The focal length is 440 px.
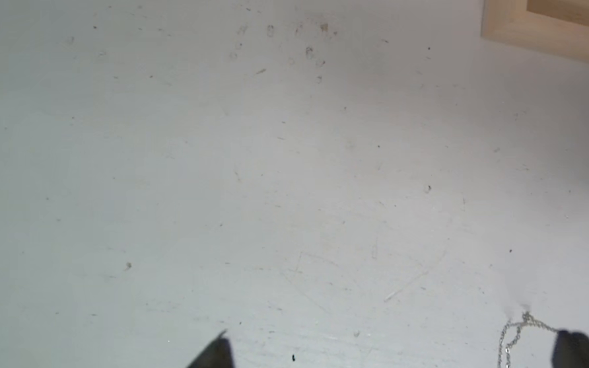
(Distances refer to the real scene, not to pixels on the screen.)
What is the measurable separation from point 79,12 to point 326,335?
0.605 feet

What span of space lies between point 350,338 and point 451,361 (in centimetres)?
5.6

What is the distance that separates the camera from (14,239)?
0.231m

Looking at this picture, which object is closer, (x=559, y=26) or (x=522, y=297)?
(x=559, y=26)

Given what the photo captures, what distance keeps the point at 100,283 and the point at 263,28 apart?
0.131 metres

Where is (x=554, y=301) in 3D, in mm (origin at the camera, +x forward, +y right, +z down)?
(239, 148, 64)

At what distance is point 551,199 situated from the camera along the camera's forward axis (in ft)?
0.772

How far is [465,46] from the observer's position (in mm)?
228

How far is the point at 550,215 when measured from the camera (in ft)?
0.774

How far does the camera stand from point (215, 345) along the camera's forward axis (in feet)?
0.339

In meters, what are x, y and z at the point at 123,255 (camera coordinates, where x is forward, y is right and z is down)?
(0.232, -0.073, 0.027)

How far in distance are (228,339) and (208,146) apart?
0.280 feet

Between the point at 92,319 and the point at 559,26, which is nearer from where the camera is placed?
the point at 559,26

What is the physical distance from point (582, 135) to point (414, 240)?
0.388 feet

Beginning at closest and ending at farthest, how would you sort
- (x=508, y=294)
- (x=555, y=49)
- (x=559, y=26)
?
(x=559, y=26), (x=555, y=49), (x=508, y=294)

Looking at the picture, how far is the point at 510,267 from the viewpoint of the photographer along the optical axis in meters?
0.237

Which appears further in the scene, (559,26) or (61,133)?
(61,133)

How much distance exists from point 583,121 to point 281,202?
0.590 ft

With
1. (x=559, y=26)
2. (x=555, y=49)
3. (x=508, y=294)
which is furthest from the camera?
(x=508, y=294)

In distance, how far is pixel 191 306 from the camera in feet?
0.770

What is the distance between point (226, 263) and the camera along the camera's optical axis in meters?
0.234

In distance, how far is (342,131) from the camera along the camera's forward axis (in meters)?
0.230

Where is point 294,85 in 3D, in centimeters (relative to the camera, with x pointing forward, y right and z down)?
(22.8, 0.1, -4.8)
